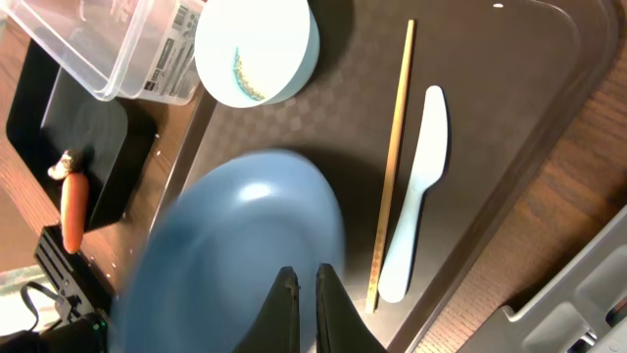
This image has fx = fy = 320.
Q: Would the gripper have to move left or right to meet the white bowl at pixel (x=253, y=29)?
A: I'm going with left.
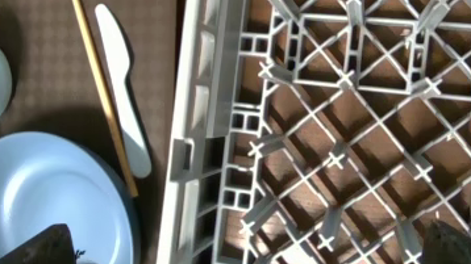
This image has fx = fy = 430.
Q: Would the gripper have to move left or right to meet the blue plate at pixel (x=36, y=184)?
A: I'm going with left.
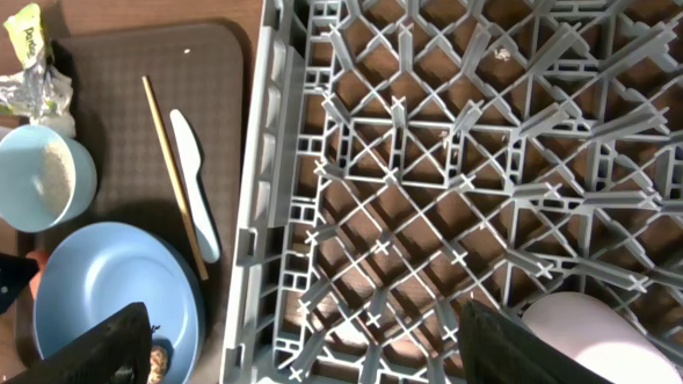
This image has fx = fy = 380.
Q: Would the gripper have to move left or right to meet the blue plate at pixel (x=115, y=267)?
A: I'm going with left.
